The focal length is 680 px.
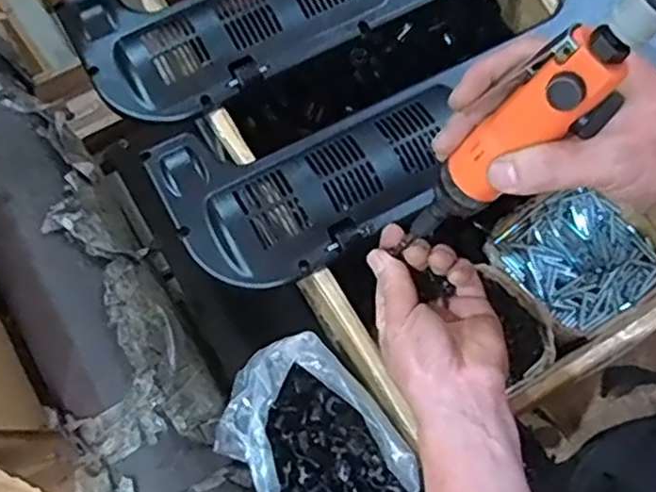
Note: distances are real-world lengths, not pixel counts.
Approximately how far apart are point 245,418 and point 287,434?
4.6 centimetres

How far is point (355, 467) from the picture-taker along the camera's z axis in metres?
0.57

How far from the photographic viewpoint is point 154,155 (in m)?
0.60

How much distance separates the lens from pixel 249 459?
549 millimetres

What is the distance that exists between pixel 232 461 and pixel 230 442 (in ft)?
0.06

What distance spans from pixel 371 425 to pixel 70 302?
0.27 meters

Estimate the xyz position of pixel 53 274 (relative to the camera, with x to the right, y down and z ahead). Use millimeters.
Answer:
(-229, 24, 564)

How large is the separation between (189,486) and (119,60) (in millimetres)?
375

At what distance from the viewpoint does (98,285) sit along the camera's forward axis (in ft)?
1.86

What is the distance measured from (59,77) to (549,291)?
0.62 metres

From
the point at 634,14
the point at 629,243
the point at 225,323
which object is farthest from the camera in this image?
the point at 225,323

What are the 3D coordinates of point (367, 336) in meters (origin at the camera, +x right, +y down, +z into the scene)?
(0.033, 0.077, 0.571)

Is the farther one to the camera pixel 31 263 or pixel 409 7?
pixel 409 7

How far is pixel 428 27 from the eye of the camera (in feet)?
2.49

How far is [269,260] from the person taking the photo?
57.1 centimetres

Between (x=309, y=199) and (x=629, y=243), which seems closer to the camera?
(x=309, y=199)

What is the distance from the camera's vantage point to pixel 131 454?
20.62 inches

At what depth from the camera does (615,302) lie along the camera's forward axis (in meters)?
0.70

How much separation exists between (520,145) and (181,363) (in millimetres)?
334

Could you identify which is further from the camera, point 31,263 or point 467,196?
point 31,263

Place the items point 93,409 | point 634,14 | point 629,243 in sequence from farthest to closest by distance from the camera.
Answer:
point 629,243
point 93,409
point 634,14

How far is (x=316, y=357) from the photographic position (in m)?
0.57

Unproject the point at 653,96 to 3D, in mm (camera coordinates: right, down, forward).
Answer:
(179, -82, 384)
